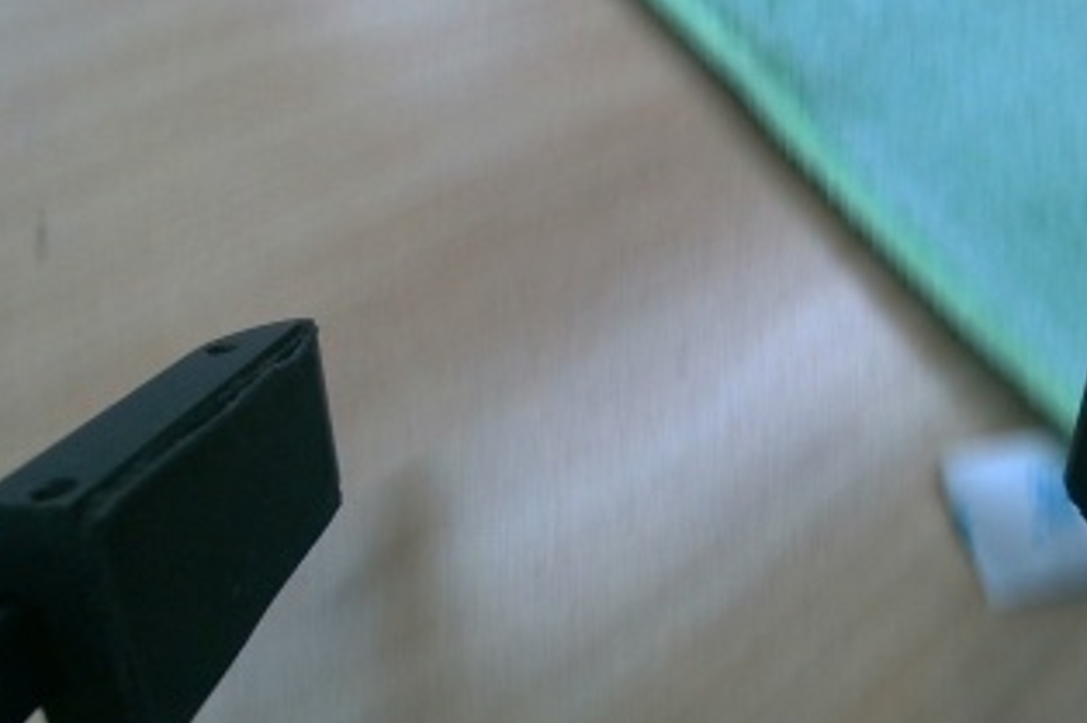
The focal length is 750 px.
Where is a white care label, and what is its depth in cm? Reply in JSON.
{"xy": [1043, 558], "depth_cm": 11.0}
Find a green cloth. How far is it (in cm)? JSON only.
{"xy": [1078, 115], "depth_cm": 14.6}
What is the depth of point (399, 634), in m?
0.10
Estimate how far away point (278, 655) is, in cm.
10.2
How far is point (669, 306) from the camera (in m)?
0.13
